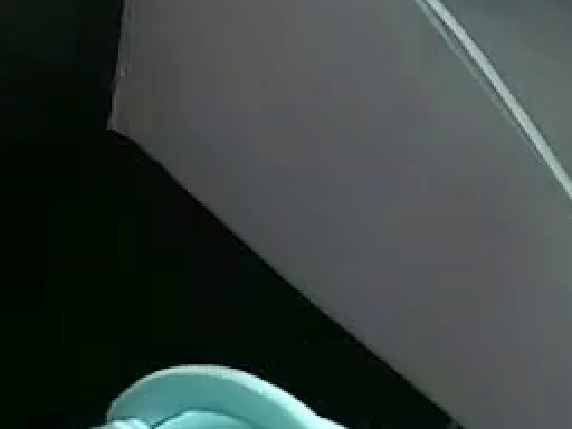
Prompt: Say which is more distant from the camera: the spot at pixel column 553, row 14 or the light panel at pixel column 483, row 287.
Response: the light panel at pixel column 483, row 287

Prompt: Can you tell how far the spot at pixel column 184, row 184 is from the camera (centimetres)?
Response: 69.2 centimetres

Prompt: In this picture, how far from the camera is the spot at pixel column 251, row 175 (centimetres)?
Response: 63.5 centimetres

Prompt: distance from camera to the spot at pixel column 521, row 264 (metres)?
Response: 0.482 metres

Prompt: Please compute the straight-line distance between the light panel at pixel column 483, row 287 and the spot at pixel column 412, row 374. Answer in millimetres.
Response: 83 millimetres

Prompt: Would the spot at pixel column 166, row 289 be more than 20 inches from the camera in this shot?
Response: yep

